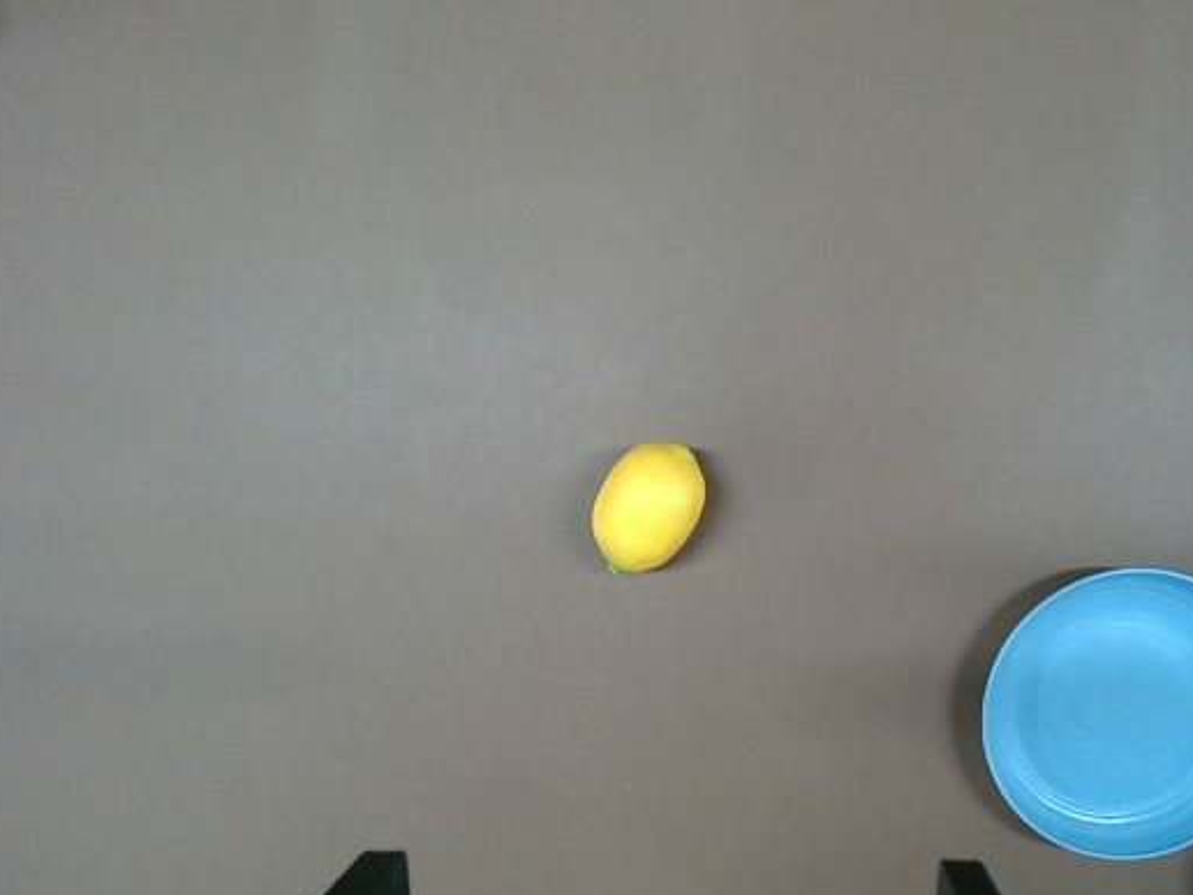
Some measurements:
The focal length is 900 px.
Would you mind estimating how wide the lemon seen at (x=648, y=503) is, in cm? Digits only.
6.6
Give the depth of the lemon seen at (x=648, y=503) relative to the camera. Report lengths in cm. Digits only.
53.7
